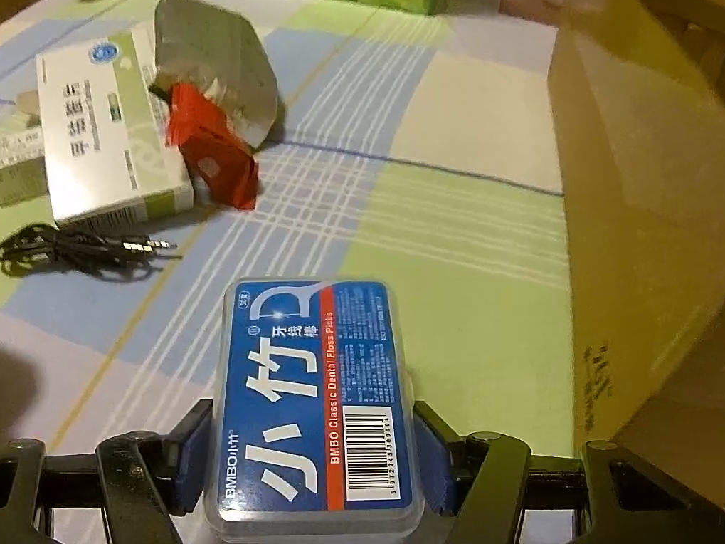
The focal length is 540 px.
The estimated distance from the box at x=662, y=190 to the blue label at x=316, y=404 is 12.1 cm.
The span of the blue label from edge to edge is 4.3 cm.
